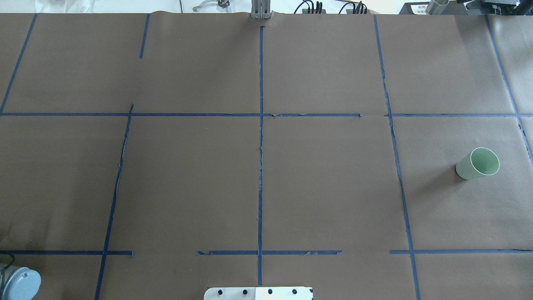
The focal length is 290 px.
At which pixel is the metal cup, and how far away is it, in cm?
(433, 7), 107.7 cm
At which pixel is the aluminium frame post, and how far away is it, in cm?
(260, 8), 98.6 cm
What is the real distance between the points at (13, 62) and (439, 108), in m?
1.381
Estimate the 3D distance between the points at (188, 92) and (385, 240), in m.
0.722
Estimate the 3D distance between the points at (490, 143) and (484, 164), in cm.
11.2
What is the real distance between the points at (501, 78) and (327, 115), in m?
0.592
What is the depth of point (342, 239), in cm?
76.9
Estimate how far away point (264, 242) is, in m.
0.766
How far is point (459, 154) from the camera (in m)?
0.858
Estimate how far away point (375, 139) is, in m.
0.873
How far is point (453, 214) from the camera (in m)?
0.795
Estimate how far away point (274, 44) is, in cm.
99.0
